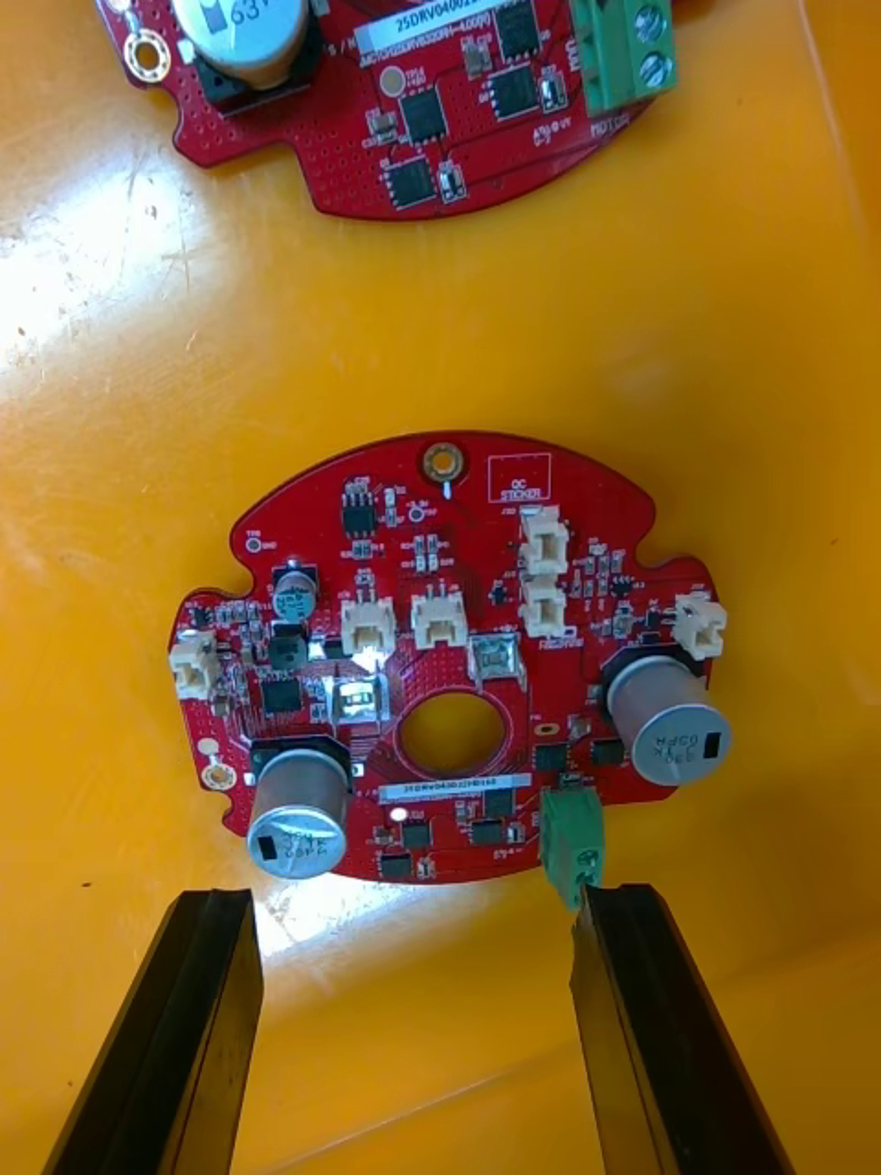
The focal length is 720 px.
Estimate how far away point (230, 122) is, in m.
0.10
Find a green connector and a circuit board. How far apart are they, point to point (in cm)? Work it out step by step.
Green connector: at (573, 847), depth ≈ 12.3 cm
Circuit board: at (358, 593), depth ≈ 11.3 cm
Difference in the image plane ≈ 5.7 cm
Depth difference = 12.3 − 11.3 = 1.0 cm
Distance = √(difference in the image plane² + depth difference²) = √(5.7² + 1.0²) = 5.8 cm
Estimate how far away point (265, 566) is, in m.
0.11
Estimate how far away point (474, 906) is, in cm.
14.8
